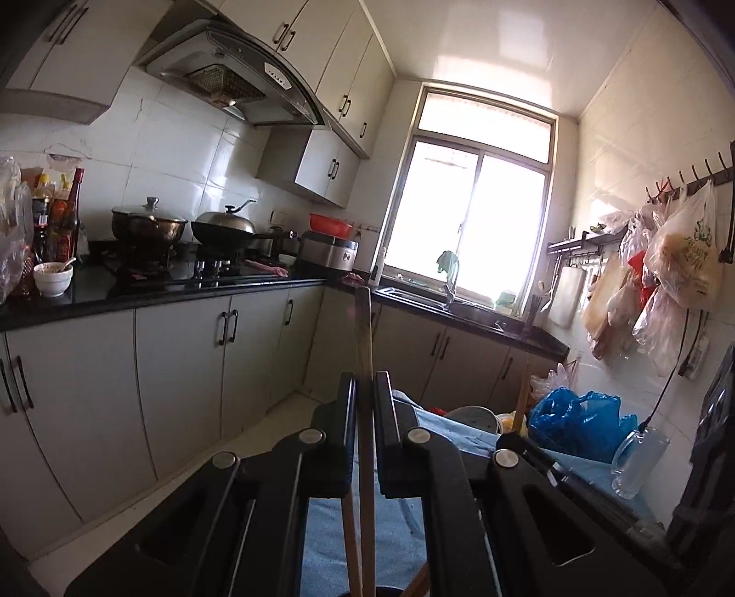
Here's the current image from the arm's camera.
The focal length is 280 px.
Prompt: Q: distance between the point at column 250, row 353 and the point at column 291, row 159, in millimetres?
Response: About 1053 mm.

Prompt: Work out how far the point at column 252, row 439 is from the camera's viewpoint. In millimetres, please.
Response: About 1195 mm.

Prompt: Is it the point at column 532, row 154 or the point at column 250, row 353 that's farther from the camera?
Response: The point at column 532, row 154 is the farther one.

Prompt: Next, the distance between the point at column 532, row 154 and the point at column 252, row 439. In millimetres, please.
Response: My estimate is 2676 mm.

